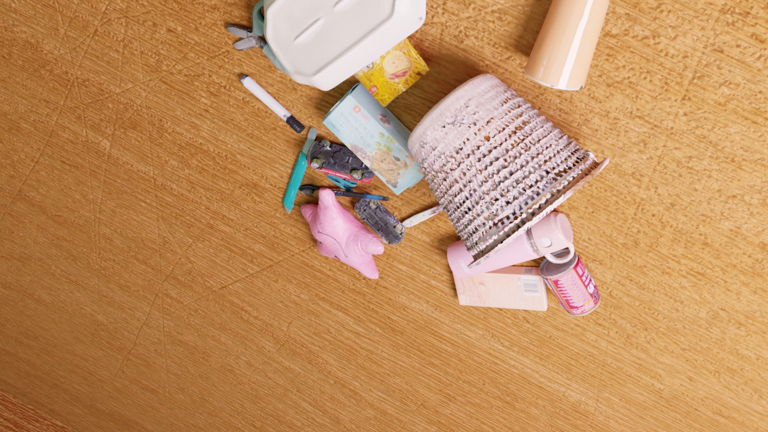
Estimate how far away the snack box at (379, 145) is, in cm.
86.5
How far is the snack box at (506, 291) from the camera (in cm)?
97.6
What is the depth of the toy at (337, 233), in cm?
100.5
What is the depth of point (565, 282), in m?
0.860
